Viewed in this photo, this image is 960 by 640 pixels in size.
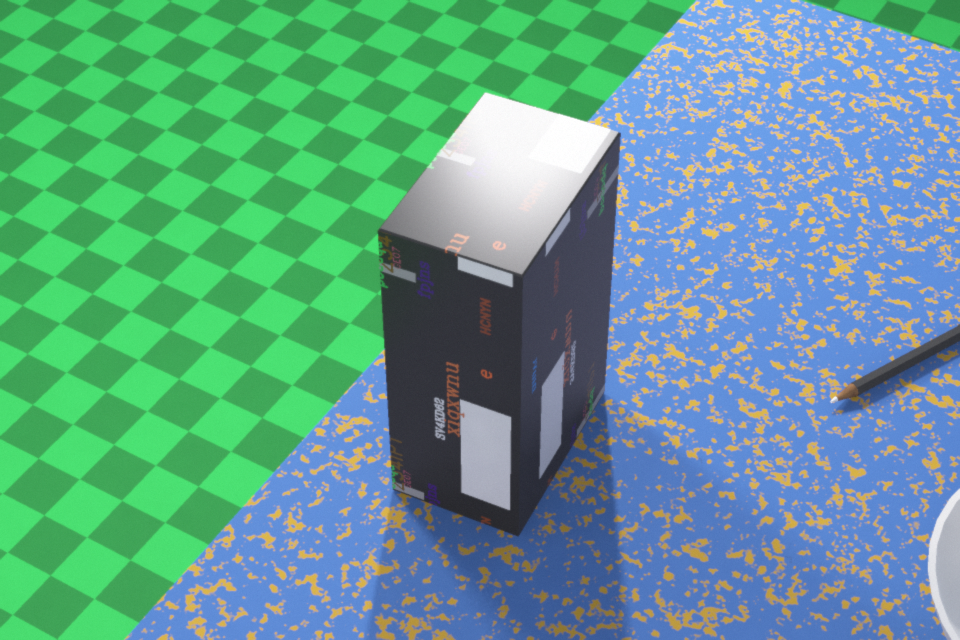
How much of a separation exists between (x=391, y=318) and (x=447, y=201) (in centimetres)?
5.6

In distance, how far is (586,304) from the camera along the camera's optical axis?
31.77 inches

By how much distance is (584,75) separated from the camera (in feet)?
6.800

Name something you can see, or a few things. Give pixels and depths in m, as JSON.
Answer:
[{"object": "box", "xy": [498, 308], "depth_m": 0.730}]

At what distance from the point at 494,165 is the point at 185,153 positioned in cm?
126.7

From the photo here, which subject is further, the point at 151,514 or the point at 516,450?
the point at 151,514

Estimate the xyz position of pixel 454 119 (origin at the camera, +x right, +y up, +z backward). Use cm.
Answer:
(-2.8, 21.7, -201.8)

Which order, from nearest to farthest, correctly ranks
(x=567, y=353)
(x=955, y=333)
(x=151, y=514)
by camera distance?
(x=567, y=353) < (x=955, y=333) < (x=151, y=514)

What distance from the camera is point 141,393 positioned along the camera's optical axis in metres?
1.731

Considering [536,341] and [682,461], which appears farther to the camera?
[682,461]

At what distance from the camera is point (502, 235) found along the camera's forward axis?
0.728 m

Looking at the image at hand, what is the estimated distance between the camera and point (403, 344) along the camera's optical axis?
0.771m

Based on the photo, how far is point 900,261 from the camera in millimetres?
949

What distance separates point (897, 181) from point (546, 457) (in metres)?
0.290

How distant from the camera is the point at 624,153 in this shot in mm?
1011

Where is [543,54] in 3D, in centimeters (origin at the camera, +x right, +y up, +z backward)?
(7.2, 29.9, -210.0)

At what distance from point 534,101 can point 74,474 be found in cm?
68.0

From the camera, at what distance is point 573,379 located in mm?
826
